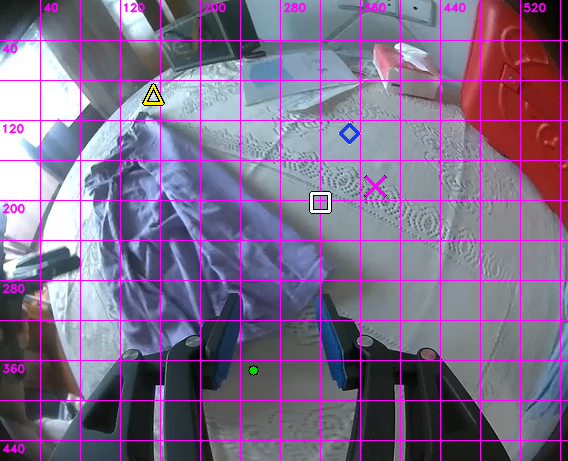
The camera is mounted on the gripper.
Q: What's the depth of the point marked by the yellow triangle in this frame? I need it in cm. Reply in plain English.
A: The estimated depth of the point marked by the yellow triangle from the camera is 47.7 centimetres.
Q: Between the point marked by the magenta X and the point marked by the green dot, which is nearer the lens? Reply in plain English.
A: Between the point marked by the green dot and the point marked by the magenta X, the one that comes first in depth is the point marked by the green dot.
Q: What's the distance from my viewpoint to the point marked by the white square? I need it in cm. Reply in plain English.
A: The point marked by the white square is at a depth of 21.7 centimetres.
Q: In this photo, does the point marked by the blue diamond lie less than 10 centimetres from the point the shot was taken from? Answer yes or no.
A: no
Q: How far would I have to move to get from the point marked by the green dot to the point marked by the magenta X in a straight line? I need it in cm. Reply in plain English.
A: The point marked by the green dot and the point marked by the magenta X are 21.6 centimetres apart.
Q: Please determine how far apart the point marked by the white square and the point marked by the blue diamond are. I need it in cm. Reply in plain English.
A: As the crow flies, the point marked by the white square to the point marked by the blue diamond is 11.1 centimetres.
